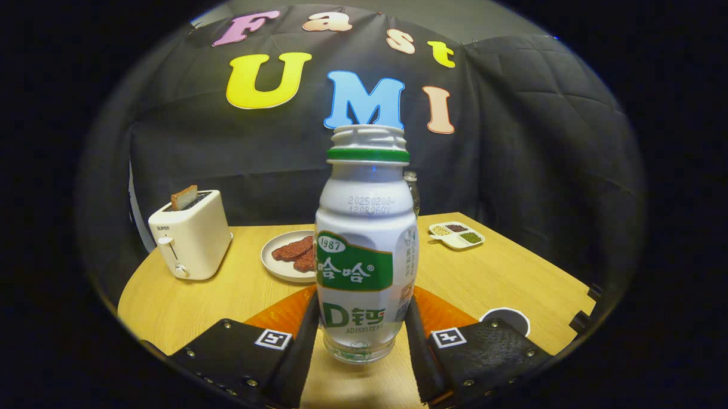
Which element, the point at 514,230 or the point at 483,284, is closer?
the point at 483,284

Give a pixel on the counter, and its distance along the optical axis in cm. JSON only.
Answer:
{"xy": [502, 273], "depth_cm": 36.0}

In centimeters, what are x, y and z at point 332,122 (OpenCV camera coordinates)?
(-11.7, -34.8, 65.5)

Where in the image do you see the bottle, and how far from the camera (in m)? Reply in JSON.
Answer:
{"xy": [364, 249], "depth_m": 0.078}

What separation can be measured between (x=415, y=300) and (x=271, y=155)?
2.140 ft

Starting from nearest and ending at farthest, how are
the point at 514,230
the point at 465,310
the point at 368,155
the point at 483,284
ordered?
the point at 368,155, the point at 465,310, the point at 483,284, the point at 514,230

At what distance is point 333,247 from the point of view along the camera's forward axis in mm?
80

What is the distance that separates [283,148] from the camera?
607 millimetres

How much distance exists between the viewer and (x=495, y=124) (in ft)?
2.695

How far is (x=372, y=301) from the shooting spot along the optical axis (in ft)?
0.277

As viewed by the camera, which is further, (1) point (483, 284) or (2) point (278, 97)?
(2) point (278, 97)

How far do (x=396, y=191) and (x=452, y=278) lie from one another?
15.16 inches

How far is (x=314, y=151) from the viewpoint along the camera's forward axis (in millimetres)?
658

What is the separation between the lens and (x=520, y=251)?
43.8cm

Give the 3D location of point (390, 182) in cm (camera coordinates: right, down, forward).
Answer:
(1.1, -1.1, 8.3)

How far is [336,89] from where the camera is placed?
0.620 metres

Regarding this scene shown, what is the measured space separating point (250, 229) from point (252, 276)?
0.231m

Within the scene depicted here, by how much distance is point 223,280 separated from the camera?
11.91 inches

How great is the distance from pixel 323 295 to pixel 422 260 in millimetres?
396
